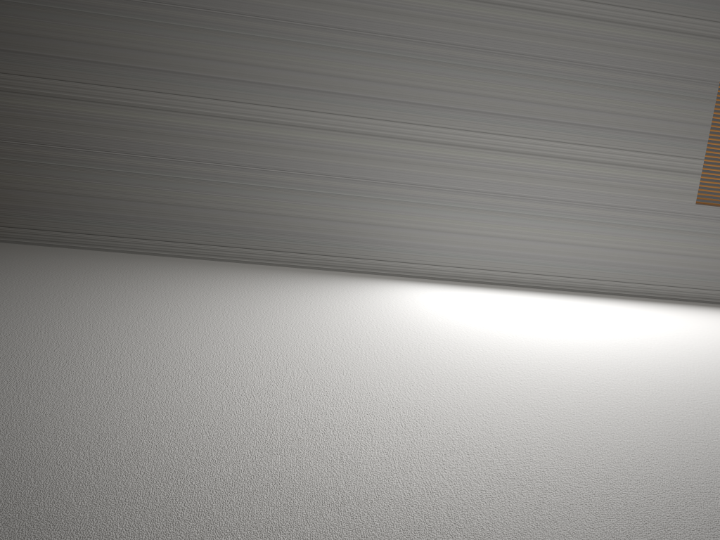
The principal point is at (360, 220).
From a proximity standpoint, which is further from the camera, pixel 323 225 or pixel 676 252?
pixel 676 252

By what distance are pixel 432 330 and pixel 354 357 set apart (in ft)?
1.97

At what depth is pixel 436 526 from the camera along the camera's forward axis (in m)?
1.45

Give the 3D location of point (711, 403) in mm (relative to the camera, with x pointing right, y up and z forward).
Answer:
(1374, -716, 2431)

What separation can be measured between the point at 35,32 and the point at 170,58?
733mm

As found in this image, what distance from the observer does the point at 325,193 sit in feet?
12.5

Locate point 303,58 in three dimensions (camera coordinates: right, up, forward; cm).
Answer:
(-33, 95, 366)

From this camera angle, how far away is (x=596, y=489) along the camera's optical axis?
1.70 metres

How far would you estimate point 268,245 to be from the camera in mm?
3810

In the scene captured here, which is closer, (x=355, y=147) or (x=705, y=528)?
(x=705, y=528)

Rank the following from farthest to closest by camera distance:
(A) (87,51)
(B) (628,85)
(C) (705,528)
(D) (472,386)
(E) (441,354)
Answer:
(B) (628,85), (A) (87,51), (E) (441,354), (D) (472,386), (C) (705,528)

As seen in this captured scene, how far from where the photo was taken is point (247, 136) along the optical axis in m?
3.69

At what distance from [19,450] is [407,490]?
980 mm

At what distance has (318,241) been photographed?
12.6 ft

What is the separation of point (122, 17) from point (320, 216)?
5.24 feet

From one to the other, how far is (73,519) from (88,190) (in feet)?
8.60

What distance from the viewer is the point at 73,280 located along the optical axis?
9.94 feet

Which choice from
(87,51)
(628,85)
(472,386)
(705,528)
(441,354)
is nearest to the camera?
(705,528)

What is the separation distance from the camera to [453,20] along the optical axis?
3739 mm

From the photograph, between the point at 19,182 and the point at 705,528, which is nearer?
the point at 705,528

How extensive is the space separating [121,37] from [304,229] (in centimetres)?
152

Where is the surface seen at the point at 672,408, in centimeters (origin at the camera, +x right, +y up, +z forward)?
(117, -71, 233)

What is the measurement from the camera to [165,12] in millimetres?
3523
